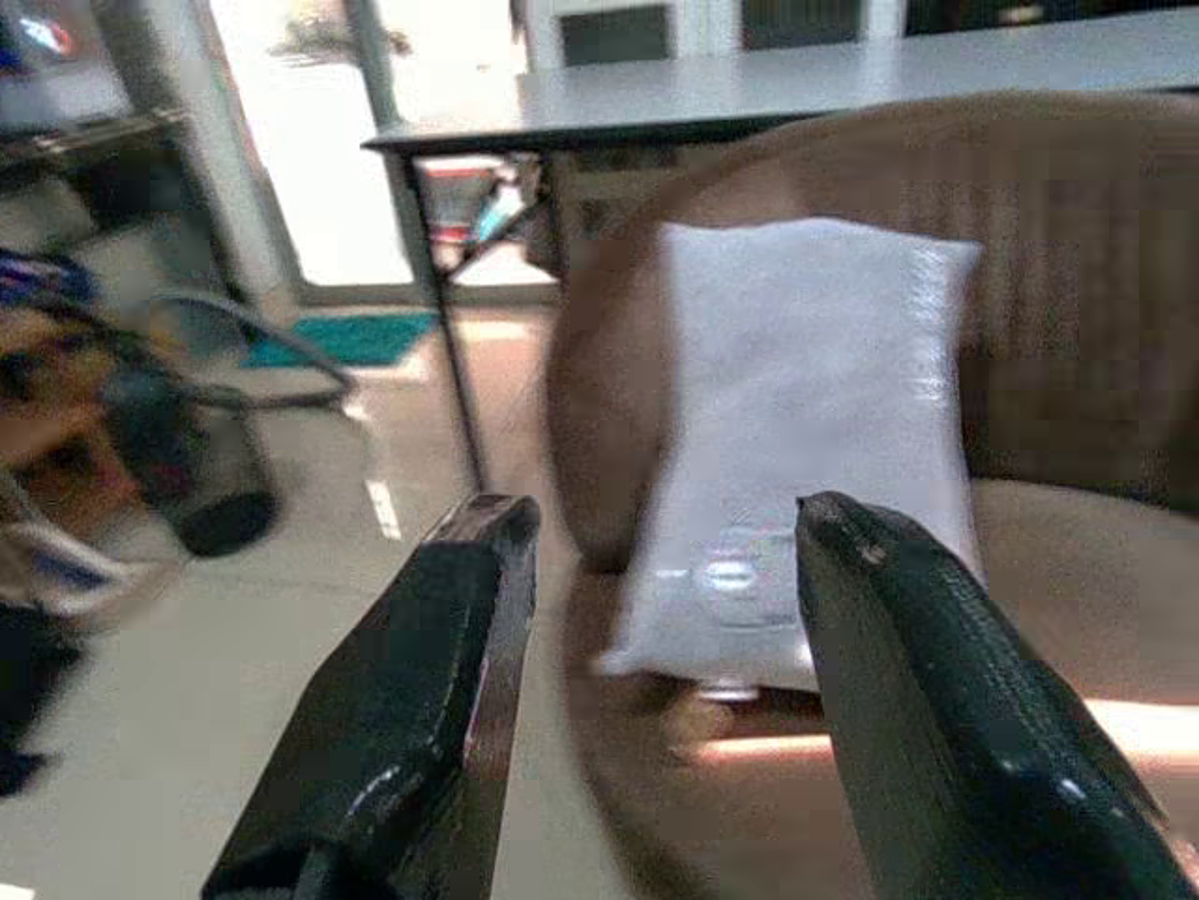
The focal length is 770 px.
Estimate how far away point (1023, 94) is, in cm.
79.4
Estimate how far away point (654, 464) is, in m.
0.672
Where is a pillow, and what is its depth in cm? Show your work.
Location: (814, 323)
Edge pixels: (676, 440), (965, 482)
Size in the image = sqrt((965 - 676)^2 + (482 - 440)^2) = 292 px
True size: about 22.3 cm
Distance from the camera = focal length * true size / size in the image = 770 * 22.3 / 292 = 58.8 cm
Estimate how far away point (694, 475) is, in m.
0.580
